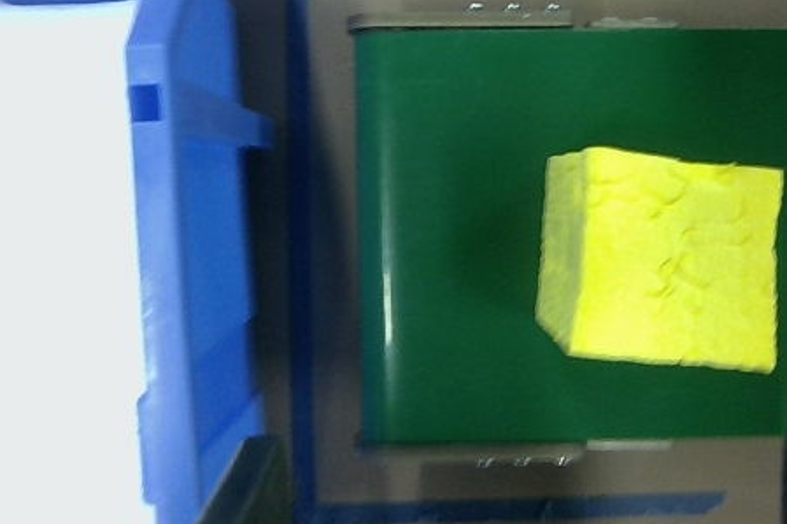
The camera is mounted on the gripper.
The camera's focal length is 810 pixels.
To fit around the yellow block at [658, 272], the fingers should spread 7.7 cm.
